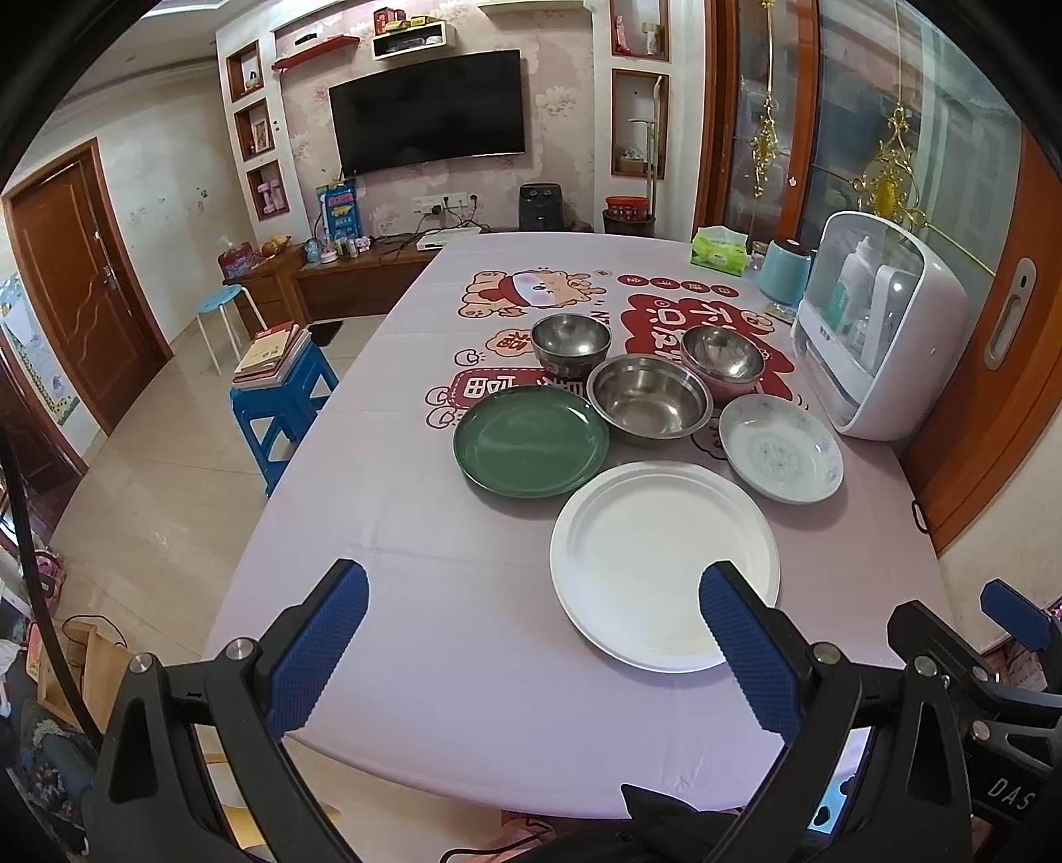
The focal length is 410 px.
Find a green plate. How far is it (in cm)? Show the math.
Position in the image: (525, 441)
Endpoints: (454, 449), (608, 434)
Span in the image = √((608 - 454)² + (449 - 434)²) = 155 px
True span ≈ 17.6 cm
Distance from the camera = focal length · true span / span in the image = 410 · 17.6 / 155 = 46.6 cm
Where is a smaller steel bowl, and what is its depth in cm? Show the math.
Position in the image: (573, 342)
Endpoints: (533, 346), (608, 346)
Span in the image = 608 - 533 = 75 px
True span ≈ 10.3 cm
Distance from the camera = focal length · true span / span in the image = 410 · 10.3 / 75 = 56.3 cm
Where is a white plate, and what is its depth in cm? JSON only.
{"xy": [636, 538], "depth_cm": 38.9}
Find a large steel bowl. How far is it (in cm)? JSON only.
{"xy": [647, 397], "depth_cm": 52.0}
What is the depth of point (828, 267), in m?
0.471
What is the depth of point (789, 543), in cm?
37.2
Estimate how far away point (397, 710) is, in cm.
28.5
